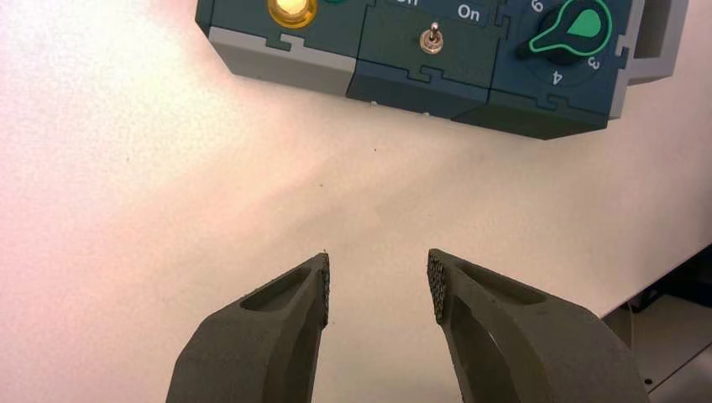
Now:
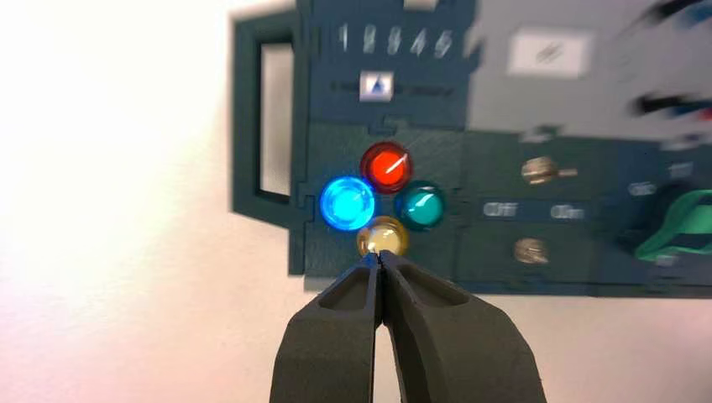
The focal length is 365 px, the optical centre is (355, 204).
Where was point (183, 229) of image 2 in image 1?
[103, 24]
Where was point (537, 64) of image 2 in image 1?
out of view
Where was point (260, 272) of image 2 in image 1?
[177, 83]
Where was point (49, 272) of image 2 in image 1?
out of view
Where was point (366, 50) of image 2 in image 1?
out of view
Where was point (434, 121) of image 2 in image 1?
out of view
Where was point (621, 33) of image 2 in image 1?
out of view
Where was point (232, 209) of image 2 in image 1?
out of view
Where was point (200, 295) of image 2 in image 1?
[109, 96]
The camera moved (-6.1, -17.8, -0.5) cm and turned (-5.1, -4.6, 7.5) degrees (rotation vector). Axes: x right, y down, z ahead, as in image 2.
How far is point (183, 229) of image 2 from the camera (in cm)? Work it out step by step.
In image 1: (103, 24)
Lens distortion: small
Corrected for the turn = (103, 24) rotated by (5.1, 4.6, -7.5) degrees = (112, 26)
Disparity in y = 26 - 229 = -203 px
Pixels from centre = 26 - 204 = -178 px
Depth = (focal length * move down - pixels from centre * move ahead) / disparity = (365 * (-17.8) - (-178) * (-0.5)) / (-203) = (-6497 - 89) / (-203) = -6586 / (-203) = 32.4 cm
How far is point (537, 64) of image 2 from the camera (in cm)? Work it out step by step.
In image 1: out of view, so can't triangulate
Depth by eye ~ 23.2 cm
